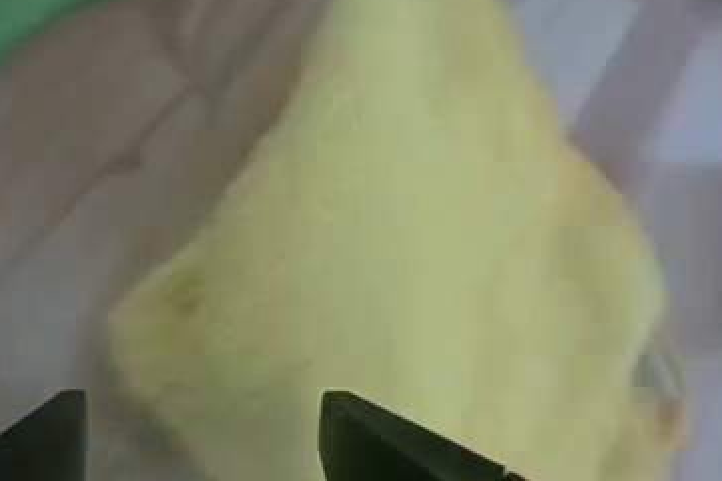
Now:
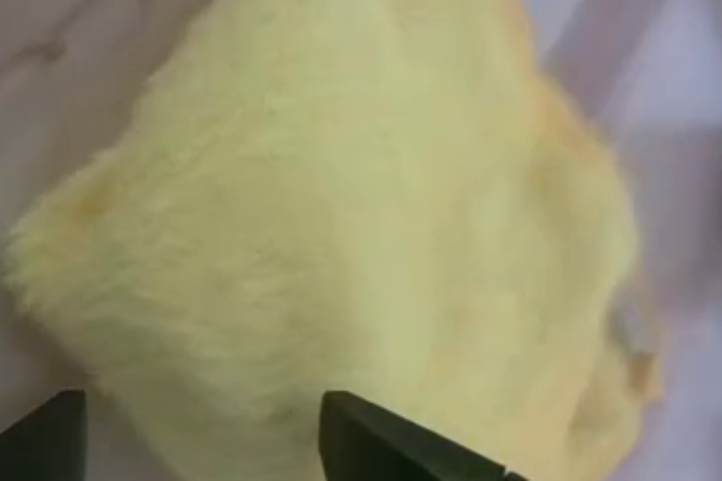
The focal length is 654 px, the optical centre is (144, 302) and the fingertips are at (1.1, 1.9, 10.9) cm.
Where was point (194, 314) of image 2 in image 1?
[260, 381]
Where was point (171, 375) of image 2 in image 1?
[239, 428]
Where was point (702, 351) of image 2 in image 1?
out of view
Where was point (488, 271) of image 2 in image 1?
[518, 329]
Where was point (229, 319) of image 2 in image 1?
[289, 386]
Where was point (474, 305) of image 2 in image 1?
[507, 362]
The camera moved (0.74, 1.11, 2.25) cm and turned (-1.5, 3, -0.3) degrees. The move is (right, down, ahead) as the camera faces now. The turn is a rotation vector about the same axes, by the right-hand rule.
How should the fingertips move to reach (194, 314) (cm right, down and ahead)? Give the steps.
Match in image 1: (260, 381)
Lens distortion: small
With the camera's turn undone = (260, 381) rotated by (1.5, -3, 0.3) degrees = (224, 364)
Disparity in y = 364 - 314 = 50 px
Pixels from centre = 364 - 302 = 62 px
Depth = (focal length * move down - pixels from centre * move ahead) / disparity = (654 * 1.11 - 62 * 2.25) / 50 = (725.94 - 139.5) / 50 = 586.44 / 50 = 11.7 cm
Right of the camera = (x - centre x) * depth / focal length = (194 - 144) * 11.7 / 654 = 0.9 cm
Down from the camera = (y - centre y) * depth / focal length = (314 - 302) * 11.7 / 654 = 0.2 cm
From the fingertips = (right, down, depth) - fingertips = (0.9, 0.2, 11.7) - (1.1, 1.9, 10.9) = (-0.2, -1.7, 0.8) cm
Between the fingers? maybe
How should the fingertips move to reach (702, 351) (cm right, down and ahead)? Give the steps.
Match in image 1: out of view, so can't triangulate
Depth by eye: about 25.4 cm
Right of the camera: about 22.0 cm
Down from the camera: about 1.9 cm
From the fingertips = (right, down, depth) - fingertips = (22.0, 1.9, 25.4) - (1.1, 1.9, 10.9) = (20.9, 0.0, 14.5) cm
Between the fingers? no
